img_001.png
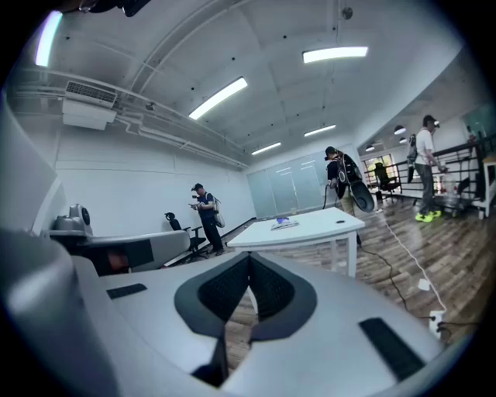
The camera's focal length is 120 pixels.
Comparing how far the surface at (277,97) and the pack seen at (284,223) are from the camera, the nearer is the pack seen at (284,223).
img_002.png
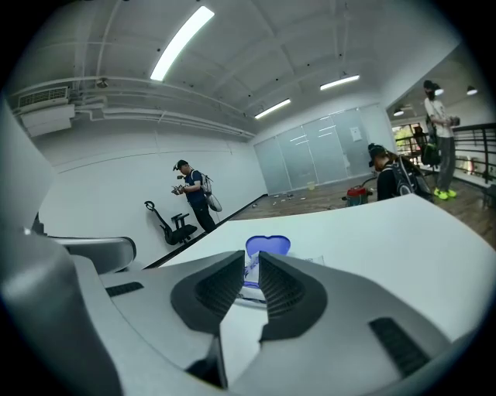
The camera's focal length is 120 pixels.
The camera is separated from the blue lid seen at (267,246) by 26cm.
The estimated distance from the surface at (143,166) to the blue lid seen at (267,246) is 271cm.
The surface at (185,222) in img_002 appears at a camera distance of 230cm.
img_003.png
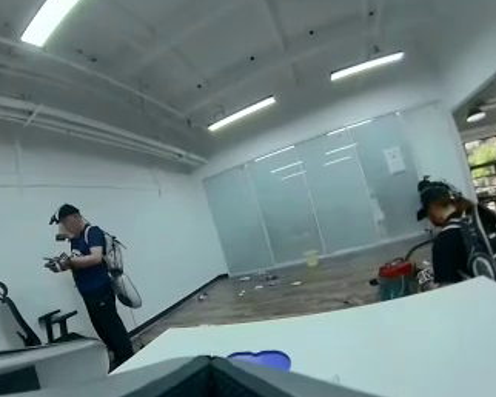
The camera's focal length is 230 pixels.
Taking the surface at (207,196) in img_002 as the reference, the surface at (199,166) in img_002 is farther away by 78cm.
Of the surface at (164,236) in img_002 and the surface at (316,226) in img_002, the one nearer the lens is the surface at (316,226) in img_002.
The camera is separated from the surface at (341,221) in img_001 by 63cm.
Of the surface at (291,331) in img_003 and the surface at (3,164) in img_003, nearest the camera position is the surface at (291,331) in img_003.
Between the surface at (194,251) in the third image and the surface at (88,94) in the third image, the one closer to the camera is the surface at (88,94) in the third image.
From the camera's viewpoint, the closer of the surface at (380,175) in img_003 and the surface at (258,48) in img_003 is the surface at (258,48) in img_003.
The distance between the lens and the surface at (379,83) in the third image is 428cm.
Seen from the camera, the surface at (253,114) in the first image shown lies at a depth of 344cm.
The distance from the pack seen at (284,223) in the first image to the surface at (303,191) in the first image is 449cm.
